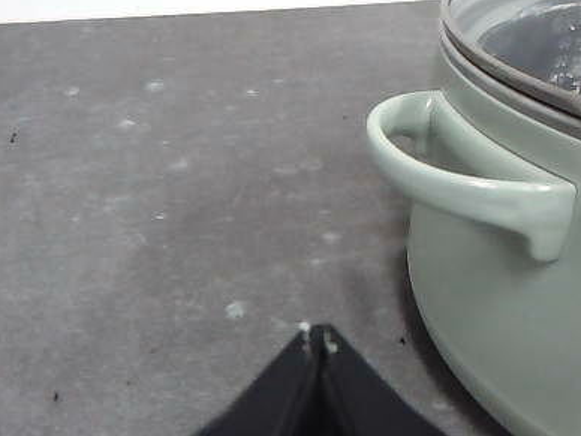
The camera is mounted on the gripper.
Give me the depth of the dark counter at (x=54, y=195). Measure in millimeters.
The camera is 419 mm from the dark counter at (x=54, y=195).

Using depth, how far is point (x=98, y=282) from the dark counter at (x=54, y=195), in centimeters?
Around 9.8 cm, point to point.

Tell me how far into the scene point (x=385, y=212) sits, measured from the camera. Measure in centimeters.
Looks like 39.2 cm.

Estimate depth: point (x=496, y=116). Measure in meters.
0.177 m.

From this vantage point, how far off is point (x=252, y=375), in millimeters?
Point (x=252, y=375) sits about 289 mm away.

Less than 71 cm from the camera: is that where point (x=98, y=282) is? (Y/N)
Y

